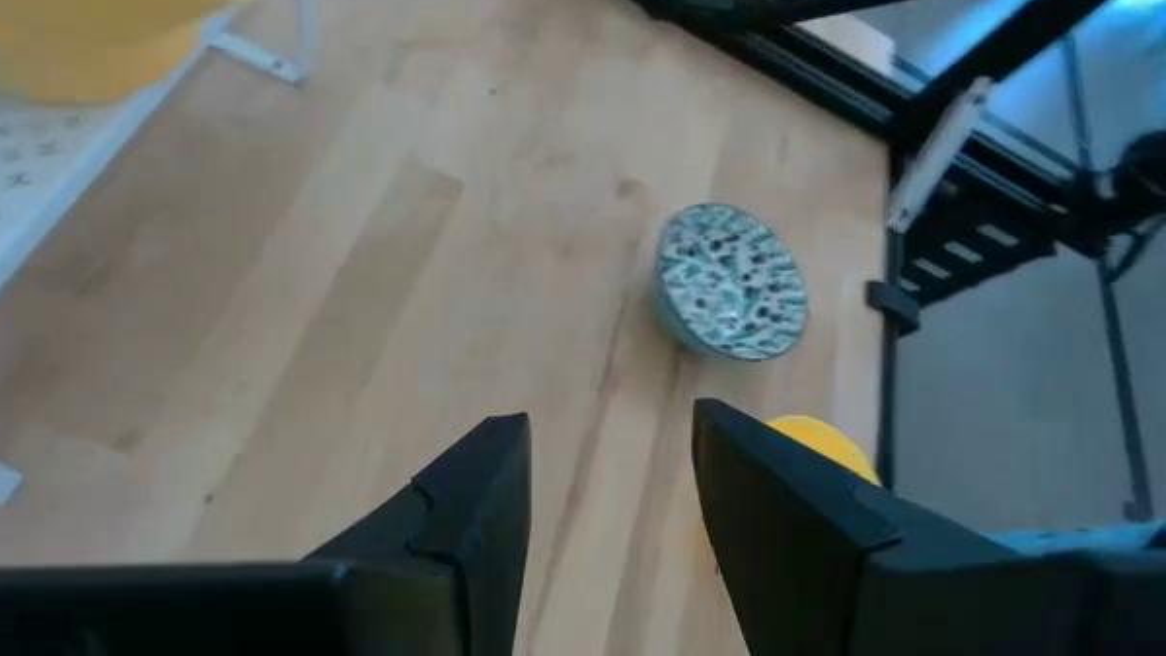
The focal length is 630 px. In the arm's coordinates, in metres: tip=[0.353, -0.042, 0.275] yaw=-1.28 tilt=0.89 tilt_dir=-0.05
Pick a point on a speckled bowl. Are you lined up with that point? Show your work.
Speckled bowl: at (730, 289)
Where the gripper would land if lowered straight down: (378, 564)
Gap right in the picture ≈ 0.239 m
Gap up in the picture ≈ 0.203 m
Picture right, in the arm's axes = (cos(yaw), sin(yaw)) = (cos(-1.28), sin(-1.28)) = (0.287, -0.958)
Picture up, in the arm's axes = (-sin(yaw), cos(yaw)) = (0.958, 0.287)
Move = gap right × picture right + gap up × picture up = 0.239 × (0.287, -0.958) + 0.203 × (0.958, 0.287) = (0.263, -0.171) m
New position = tip + move = (0.353, -0.042) + (0.263, -0.171) = (0.616, -0.213) m
Distance to move = √(0.263² + (-0.171)²) = 0.314 m
Lined up (within 0.02 m)? 0.314 ≥ 0.02, so no
